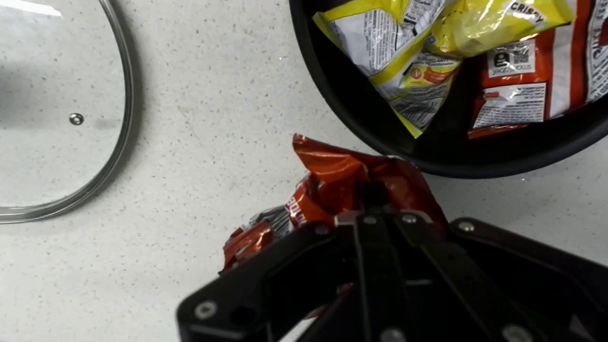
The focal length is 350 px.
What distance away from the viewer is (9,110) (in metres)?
0.299

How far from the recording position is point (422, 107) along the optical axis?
265 mm

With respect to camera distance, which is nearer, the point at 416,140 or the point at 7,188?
the point at 416,140

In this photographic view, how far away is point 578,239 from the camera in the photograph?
0.352 metres

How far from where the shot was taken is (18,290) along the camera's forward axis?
0.362m

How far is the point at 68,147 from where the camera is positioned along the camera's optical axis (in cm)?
31.1

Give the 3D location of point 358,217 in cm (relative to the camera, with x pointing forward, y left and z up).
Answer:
(12.6, -1.9, -1.8)

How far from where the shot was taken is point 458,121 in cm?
29.9

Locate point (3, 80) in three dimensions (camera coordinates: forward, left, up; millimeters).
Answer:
(290, 254, 73)

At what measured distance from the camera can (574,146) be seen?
0.259 m

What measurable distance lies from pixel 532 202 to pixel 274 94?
268 millimetres

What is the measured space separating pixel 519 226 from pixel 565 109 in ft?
0.457

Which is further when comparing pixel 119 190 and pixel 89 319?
pixel 89 319

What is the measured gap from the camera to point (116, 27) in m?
0.269

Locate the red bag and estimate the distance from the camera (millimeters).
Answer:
(332,183), 164 millimeters

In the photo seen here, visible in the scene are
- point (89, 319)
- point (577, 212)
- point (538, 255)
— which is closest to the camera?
point (538, 255)

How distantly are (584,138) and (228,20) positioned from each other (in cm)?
28.5

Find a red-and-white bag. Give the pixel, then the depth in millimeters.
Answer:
(563,71), 246 millimeters

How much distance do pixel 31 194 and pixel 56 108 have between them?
0.092 metres

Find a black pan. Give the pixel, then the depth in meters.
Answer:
(339, 111), 0.242 meters

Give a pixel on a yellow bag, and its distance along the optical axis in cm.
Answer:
(498, 31), 21.3 cm
